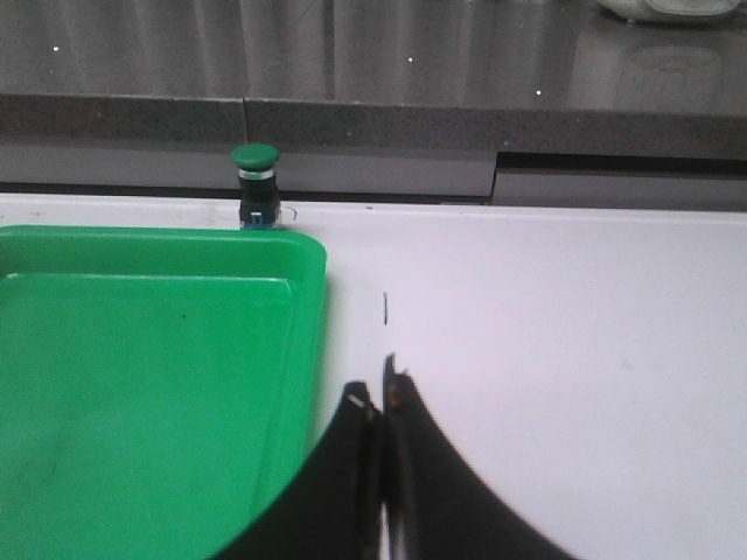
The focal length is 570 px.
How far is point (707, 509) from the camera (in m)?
0.275
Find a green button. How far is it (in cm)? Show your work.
Pixel: (250, 156)
Edge pixels: (230, 157), (278, 157)
Apparent span = 278 − 230 = 48 px
Physical span ≈ 3.6 cm
Depth = focal length × physical span / apparent span = 570 × 3.6 / 48 = 42.8 cm
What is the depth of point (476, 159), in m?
0.528
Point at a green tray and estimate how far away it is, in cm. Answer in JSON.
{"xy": [159, 347], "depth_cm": 35.7}
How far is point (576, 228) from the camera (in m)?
0.515
